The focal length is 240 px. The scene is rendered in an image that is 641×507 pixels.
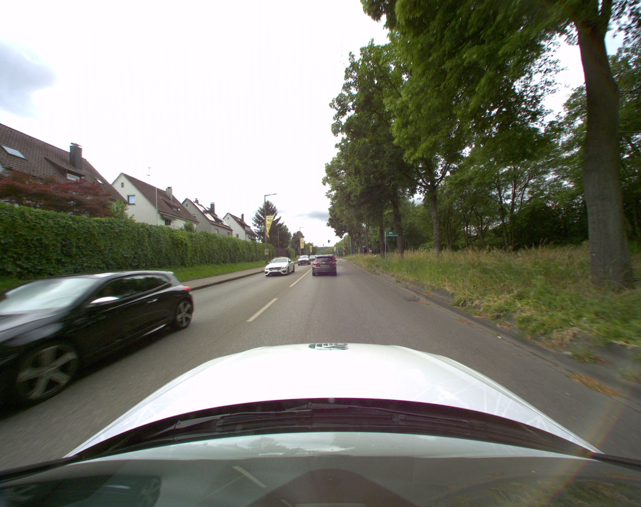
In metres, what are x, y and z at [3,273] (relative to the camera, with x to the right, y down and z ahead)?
(-11.51, 0.74, 8.59)

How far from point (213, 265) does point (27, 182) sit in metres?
12.8

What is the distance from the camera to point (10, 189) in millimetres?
12417

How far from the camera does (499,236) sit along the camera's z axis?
29571 mm

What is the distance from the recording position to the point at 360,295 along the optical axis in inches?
346

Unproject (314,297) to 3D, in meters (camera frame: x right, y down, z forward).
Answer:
(-0.38, 1.60, 8.59)

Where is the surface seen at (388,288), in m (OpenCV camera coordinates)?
(2.76, 1.55, 10.37)

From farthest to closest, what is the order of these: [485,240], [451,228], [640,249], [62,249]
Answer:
1. [451,228]
2. [485,240]
3. [640,249]
4. [62,249]

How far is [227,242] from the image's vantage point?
26825 millimetres

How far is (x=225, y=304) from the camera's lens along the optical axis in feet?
26.0

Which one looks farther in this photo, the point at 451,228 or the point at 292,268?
the point at 451,228

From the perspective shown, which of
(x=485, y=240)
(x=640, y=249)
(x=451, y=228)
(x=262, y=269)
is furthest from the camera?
(x=451, y=228)

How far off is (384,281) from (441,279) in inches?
196

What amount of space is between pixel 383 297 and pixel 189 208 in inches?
1926

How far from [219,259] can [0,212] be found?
16.6 meters

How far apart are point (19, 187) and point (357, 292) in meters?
18.2

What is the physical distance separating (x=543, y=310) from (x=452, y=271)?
372 centimetres

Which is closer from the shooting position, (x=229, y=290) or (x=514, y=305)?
(x=514, y=305)

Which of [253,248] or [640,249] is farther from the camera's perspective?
[253,248]

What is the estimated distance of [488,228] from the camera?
30070 millimetres

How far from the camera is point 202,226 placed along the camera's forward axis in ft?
153

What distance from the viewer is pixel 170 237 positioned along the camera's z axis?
17.4 m

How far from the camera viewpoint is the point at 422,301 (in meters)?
7.57
